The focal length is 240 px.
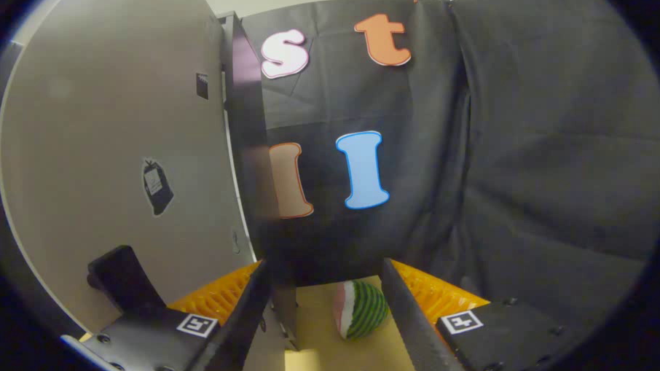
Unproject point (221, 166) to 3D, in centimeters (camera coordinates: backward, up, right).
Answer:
(-32.0, 3.0, -15.8)

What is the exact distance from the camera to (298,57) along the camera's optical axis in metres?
0.709

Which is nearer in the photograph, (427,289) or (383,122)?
(427,289)

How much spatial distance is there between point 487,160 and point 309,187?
2.031 feet

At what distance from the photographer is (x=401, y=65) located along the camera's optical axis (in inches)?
27.52

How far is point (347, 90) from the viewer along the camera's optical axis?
2.410 ft

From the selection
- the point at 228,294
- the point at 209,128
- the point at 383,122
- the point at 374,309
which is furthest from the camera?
the point at 383,122

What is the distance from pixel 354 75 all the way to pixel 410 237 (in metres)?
0.712

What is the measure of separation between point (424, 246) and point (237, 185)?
2.597ft

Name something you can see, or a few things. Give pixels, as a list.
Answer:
- cabinet door (114, 154)

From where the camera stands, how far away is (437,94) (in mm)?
690

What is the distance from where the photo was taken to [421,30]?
0.633m

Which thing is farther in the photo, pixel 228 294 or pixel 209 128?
pixel 209 128

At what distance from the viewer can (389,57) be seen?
69.1cm

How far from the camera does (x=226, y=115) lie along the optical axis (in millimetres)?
340

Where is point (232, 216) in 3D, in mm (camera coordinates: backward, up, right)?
(-341, -55, -148)

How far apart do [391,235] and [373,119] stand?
48.4cm

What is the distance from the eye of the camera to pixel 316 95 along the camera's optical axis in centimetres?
74.1
